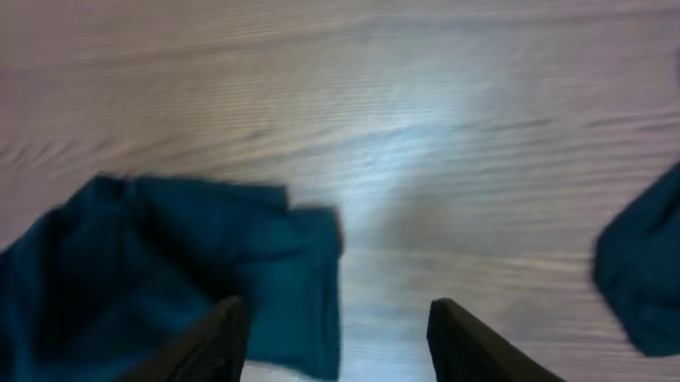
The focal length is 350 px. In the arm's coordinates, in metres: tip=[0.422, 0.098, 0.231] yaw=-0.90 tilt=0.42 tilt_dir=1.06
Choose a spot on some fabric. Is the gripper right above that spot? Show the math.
Fabric: pixel (173, 229)
Spot straight below the gripper: (380, 216)
Gap right in the picture ≈ -0.216 m
Gap up in the picture ≈ -0.019 m
Picture right, in the arm's axes = (cos(yaw), sin(yaw)) = (cos(-0.90), sin(-0.90)) = (0.622, -0.783)
Picture up, in the arm's axes = (-sin(yaw), cos(yaw)) = (0.783, 0.622)
Move = gap right * picture right + gap up * picture up = -0.216 * (0.622, -0.783) + (-0.019) * (0.783, 0.622) = (-0.149, 0.157) m
New position = tip + move = (0.422, 0.098) + (-0.149, 0.157) = (0.273, 0.255) m
Length of the move = sqrt((-0.149)^2 + 0.157^2) = 0.216 m
Lined up (within 0.02 m)? 0.216 >= 0.02, so no
